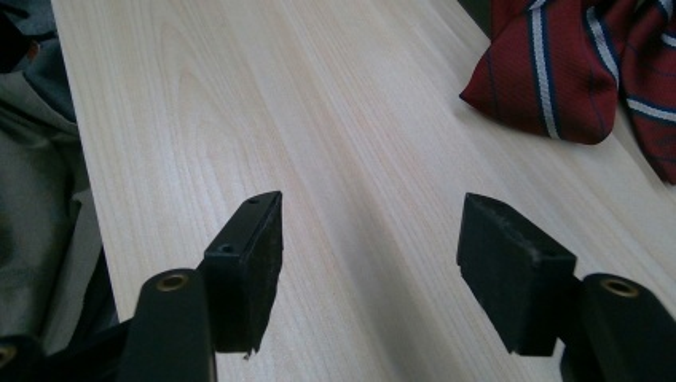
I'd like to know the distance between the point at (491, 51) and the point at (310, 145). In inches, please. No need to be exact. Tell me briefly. Around 4 inches.
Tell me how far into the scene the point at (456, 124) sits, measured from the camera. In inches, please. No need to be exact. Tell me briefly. About 7 inches.
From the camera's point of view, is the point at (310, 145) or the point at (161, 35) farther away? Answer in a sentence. The point at (161, 35), it's more distant.
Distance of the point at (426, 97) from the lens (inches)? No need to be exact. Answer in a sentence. It's about 7 inches away.
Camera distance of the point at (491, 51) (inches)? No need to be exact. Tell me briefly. About 6 inches.
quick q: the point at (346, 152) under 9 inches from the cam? Yes.
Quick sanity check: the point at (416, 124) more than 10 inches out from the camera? No.
